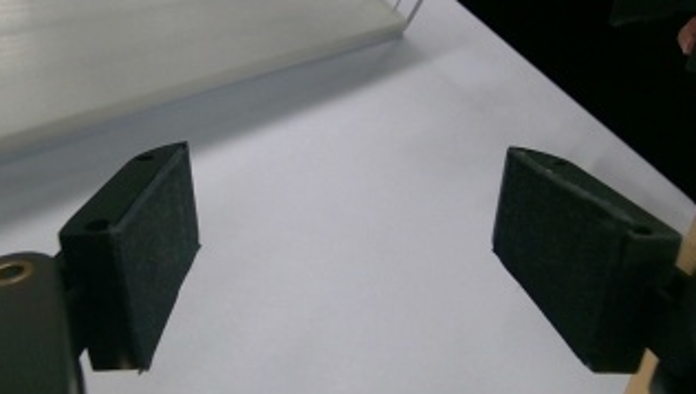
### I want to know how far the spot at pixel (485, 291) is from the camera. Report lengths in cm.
approximately 29.6 centimetres

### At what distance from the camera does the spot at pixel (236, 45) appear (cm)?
approximately 31.6 centimetres

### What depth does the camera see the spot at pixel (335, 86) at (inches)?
approximately 13.9 inches

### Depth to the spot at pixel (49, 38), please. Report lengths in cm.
approximately 25.3 centimetres

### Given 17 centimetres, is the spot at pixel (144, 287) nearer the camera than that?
yes

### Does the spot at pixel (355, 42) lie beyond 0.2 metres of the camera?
yes

